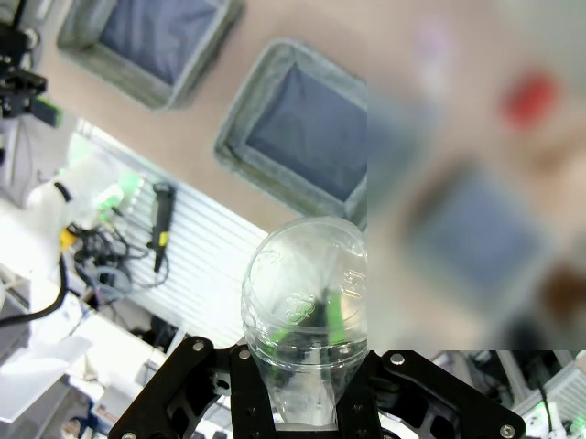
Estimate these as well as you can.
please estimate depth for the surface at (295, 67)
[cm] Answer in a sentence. The distance between the lens and the surface at (295, 67) is 49.6 centimetres.
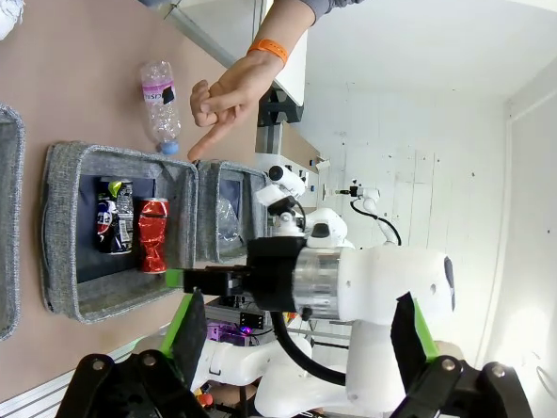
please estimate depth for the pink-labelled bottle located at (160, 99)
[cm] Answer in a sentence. The distance between the lens and the pink-labelled bottle located at (160, 99) is 52.5 centimetres.
